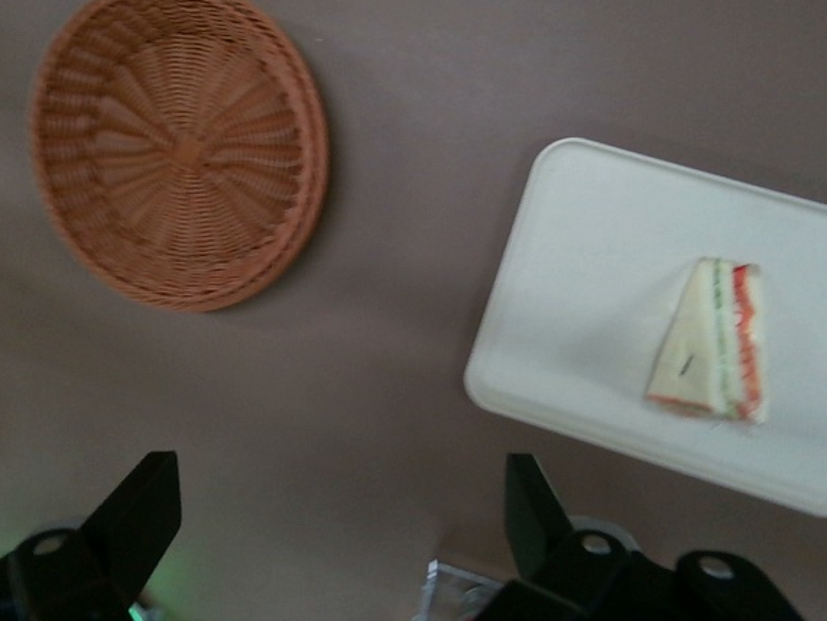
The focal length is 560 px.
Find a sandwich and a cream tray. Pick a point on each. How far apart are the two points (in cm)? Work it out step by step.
Sandwich: pixel (712, 342), depth ≈ 47.6 cm
Cream tray: pixel (603, 259), depth ≈ 50.8 cm
Gap across the image ≈ 10.8 cm
Depth gap = 50.8 - 47.6 = 3.2 cm
Straight-line distance = √(gap across the image² + depth gap²) = √(10.8² + 3.2²) = 11.3 cm
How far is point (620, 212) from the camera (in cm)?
49.7
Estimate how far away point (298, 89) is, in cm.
47.3
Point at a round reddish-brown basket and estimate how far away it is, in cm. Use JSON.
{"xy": [178, 142], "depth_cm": 54.4}
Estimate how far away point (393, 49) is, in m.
0.503
